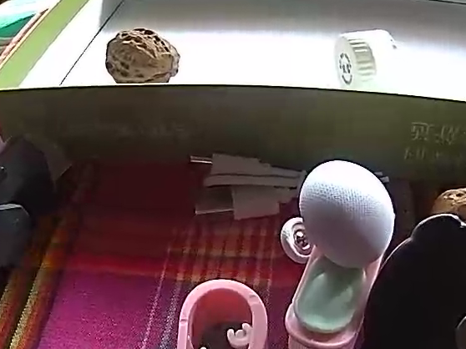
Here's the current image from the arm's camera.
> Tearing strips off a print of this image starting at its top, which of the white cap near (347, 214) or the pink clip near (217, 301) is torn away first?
The white cap
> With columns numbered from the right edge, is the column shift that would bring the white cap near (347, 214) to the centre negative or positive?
Positive
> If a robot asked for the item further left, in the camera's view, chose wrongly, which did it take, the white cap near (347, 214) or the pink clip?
The white cap
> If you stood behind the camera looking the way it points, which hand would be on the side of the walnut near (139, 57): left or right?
Left
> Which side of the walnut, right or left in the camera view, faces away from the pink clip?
Left
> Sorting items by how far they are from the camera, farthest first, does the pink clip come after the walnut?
Yes
